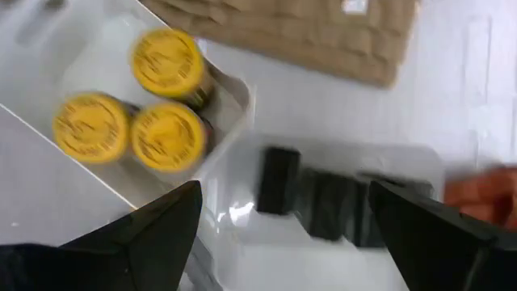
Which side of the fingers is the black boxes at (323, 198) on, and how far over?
right: 40 mm

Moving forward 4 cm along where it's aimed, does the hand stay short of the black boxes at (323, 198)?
yep

